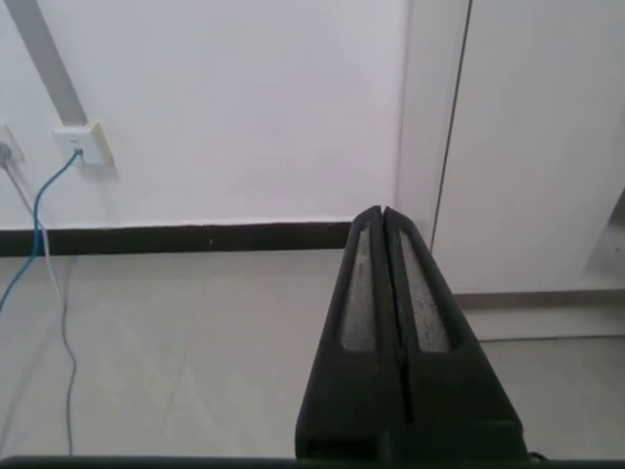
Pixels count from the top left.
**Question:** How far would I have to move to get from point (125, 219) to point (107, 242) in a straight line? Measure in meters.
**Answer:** 0.059

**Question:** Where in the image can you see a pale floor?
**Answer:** (193, 352)

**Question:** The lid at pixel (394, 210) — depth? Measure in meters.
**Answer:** Lid not visible.

